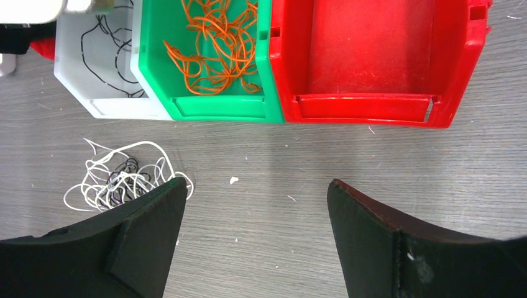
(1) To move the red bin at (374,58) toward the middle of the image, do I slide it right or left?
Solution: left
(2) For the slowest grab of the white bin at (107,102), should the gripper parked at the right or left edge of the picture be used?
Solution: right
